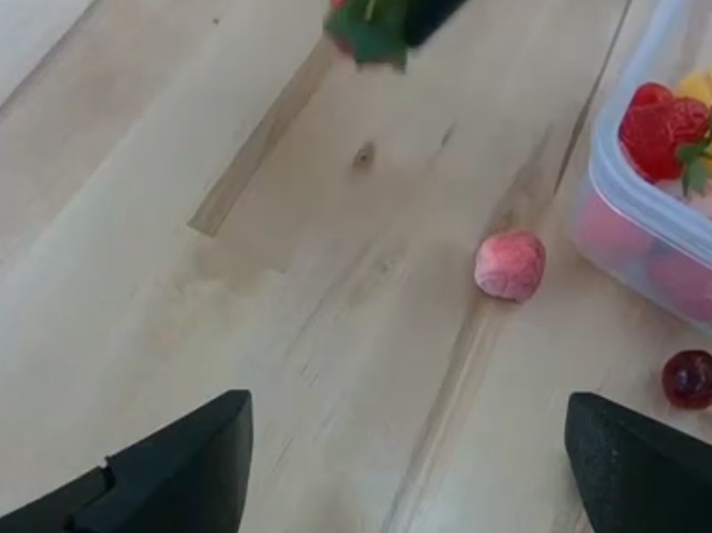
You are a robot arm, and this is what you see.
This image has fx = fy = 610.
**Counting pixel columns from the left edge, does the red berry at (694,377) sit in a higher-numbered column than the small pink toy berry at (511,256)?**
Yes.

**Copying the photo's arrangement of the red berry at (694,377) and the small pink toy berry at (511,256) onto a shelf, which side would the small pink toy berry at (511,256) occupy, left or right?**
Left.

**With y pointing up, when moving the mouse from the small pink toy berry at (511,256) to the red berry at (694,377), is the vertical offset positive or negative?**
Negative.

